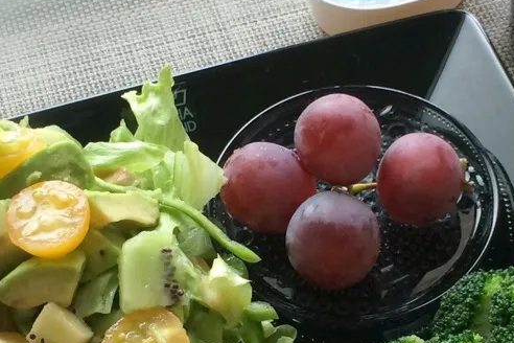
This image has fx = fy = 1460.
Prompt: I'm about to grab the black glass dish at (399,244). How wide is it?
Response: 3.7 in

